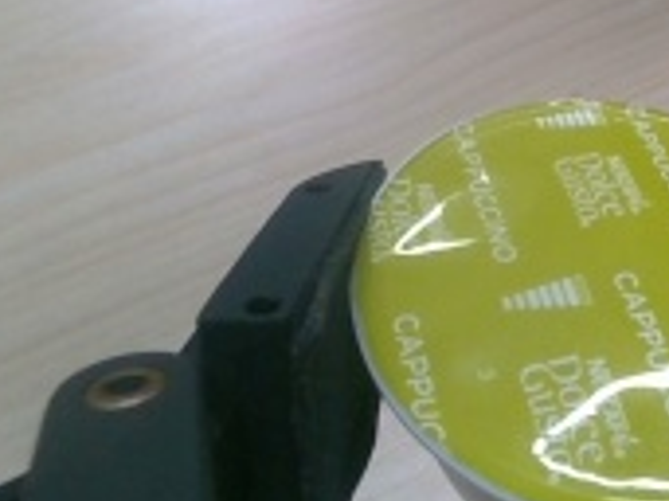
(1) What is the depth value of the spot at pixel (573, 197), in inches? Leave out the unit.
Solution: 3.5
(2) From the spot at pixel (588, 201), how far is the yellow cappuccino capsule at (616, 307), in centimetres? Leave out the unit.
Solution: 1.4
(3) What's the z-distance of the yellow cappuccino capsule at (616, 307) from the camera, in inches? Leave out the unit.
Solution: 3.1
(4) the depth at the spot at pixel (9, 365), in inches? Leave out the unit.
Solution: 8.5
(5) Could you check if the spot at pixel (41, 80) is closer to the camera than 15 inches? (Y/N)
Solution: Y
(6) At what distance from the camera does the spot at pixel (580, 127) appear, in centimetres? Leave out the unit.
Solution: 9.7
